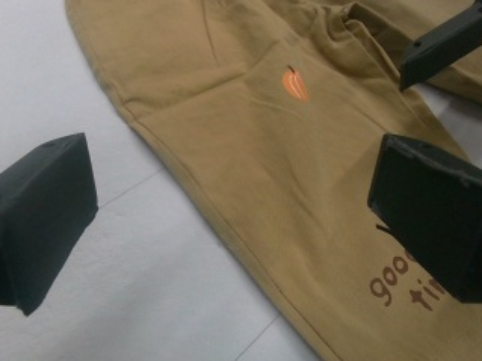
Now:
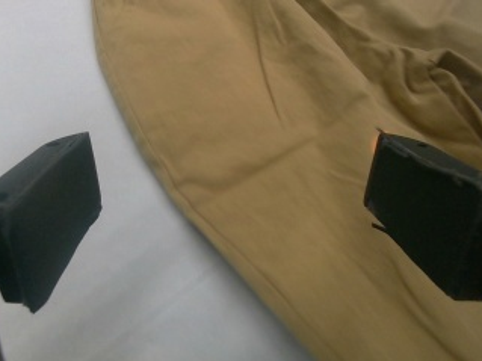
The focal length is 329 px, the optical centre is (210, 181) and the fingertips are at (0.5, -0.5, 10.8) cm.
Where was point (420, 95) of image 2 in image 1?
[339, 42]
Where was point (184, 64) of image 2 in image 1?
[138, 17]
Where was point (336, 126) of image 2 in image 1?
[259, 64]
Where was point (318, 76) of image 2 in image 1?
[247, 28]
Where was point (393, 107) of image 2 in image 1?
[320, 55]
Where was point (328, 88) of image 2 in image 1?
[254, 36]
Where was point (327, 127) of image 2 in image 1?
[252, 66]
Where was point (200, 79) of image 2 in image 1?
[150, 28]
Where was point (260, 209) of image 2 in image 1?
[194, 121]
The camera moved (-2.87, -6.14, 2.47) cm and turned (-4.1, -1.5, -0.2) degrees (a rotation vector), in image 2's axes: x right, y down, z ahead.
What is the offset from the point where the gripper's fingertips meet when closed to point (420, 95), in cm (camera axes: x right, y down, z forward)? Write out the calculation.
Match in image 1: (339, 42)
Lens distortion: small
Without the rotation = (339, 42) rotated by (4.1, 1.5, 0.2) degrees = (354, 12)
Shift in y = 12 - 95 = -83 px
Pixels from centre = 12 - 181 = -169 px
Depth = (focal length * move down - pixels from centre * move ahead) / shift = (329 * (-6.14) - (-169) * 2.47) / (-83) = (-2020.06 - (-417.43)) / (-83) = -1602.63 / (-83) = 19.3 cm
Right of the camera ≈ 12.5 cm
Down from the camera ≈ -5.1 cm
From the fingertips = (right, down, depth) - fingertips = (12.5, -5.1, 19.3) - (0.5, -0.5, 10.8) = (12.0, -4.6, 8.5) cm
Between the fingers? no
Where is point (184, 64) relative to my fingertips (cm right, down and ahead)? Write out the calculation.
Match in image 1: (138, 17)
Lens distortion: small
Without the rotation = (138, 17) rotated by (4.1, 1.5, 0.2) degrees = (145, -13)
Shift in y = -13 - 64 = -77 px
Pixels from centre = -13 - 181 = -194 px
Depth = (focal length * move down - pixels from centre * move ahead) / shift = (329 * (-6.14) - (-194) * 2.47) / (-77) = (-2020.06 - (-479.18)) / (-77) = -1540.88 / (-77) = 20.0 cm
Right of the camera = (x - centre x) * depth / focal length = (184 - 210) * 20.0 / 329 = -1.6 cm
Down from the camera = (y - centre y) * depth / focal length = (64 - 181) * 20.0 / 329 = -7.1 cm
From the fingertips = (right, down, depth) - fingertips = (-1.6, -7.1, 20.0) - (0.5, -0.5, 10.8) = (-2.1, -6.6, 9.2) cm
Between the fingers? no
